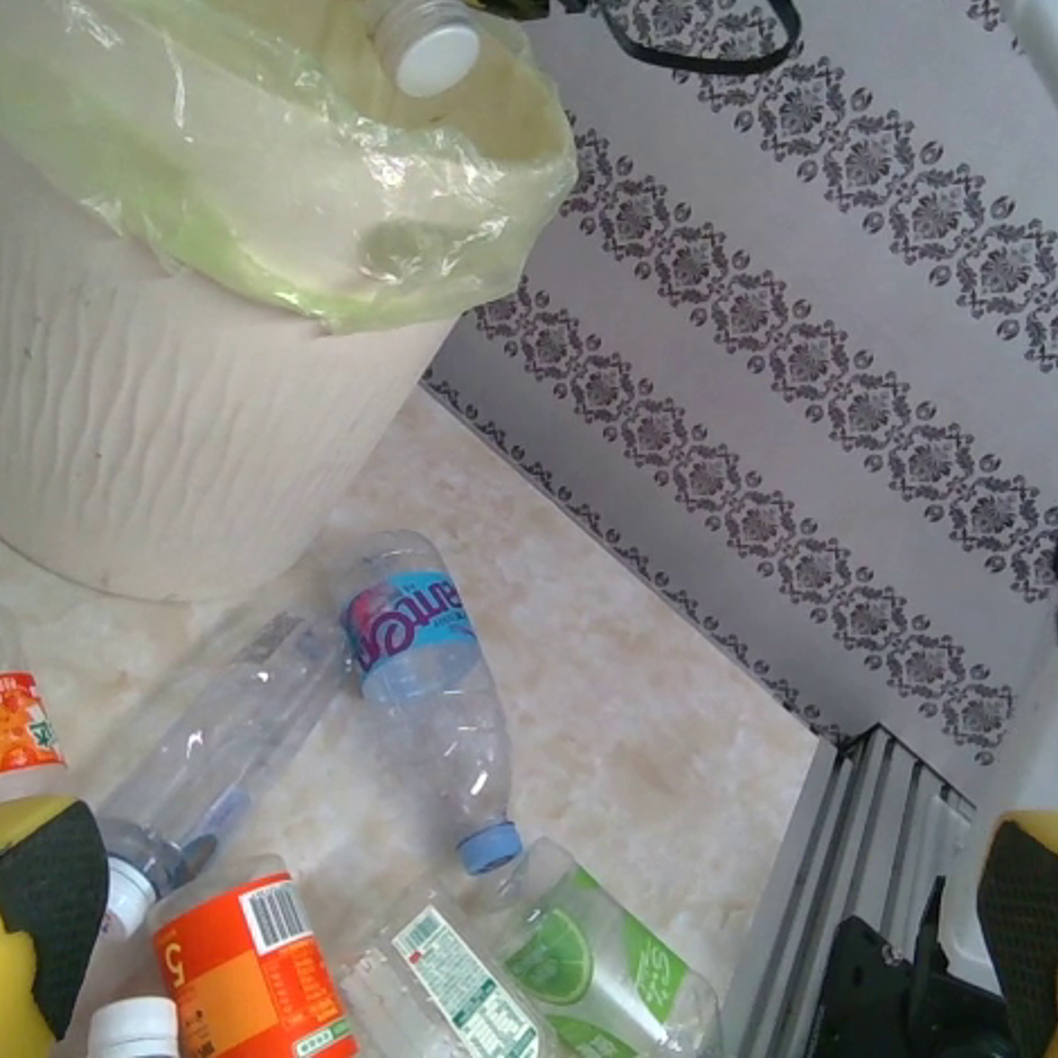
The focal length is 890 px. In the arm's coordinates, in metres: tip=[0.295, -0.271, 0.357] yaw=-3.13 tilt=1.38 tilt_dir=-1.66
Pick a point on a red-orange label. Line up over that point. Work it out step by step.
Red-orange label: at (241, 962)
Spot straight below the gripper: below the picture
Gap right in the picture ~ 0.024 m
Gap up in the picture ~ 0.105 m
Picture right, in the arm's axes = (cos(yaw), sin(yaw)) = (cos(-3.13), sin(-3.13)) = (-1.000, -0.012)
Picture up, in the arm's axes = (-sin(yaw), cos(yaw)) = (0.012, -1.000)
Move = gap right * picture right + gap up * picture up = 0.024 * (-1.000, -0.012) + 0.105 * (0.012, -1.000) = (-0.023, -0.105) m
Goal = tip + move = (0.295, -0.271) + (-0.023, -0.105) = (0.272, -0.376) m
Length of the move = sqrt((-0.023)**2 + (-0.105)**2) = 0.107 m
Already lined up (within 0.02 m)? 0.107 >= 0.02, so no
